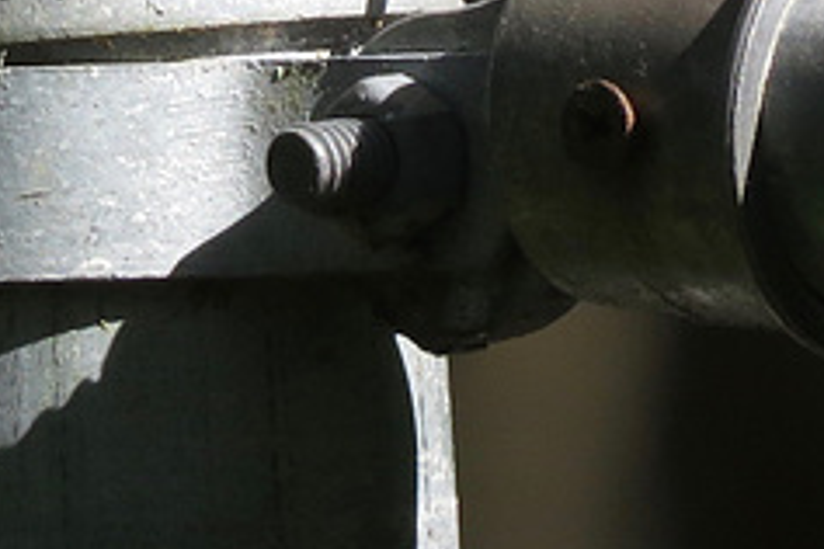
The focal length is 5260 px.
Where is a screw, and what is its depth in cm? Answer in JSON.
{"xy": [335, 165], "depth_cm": 44.5}
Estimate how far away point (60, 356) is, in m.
0.457
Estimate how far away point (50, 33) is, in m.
0.459
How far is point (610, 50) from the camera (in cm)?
44.3
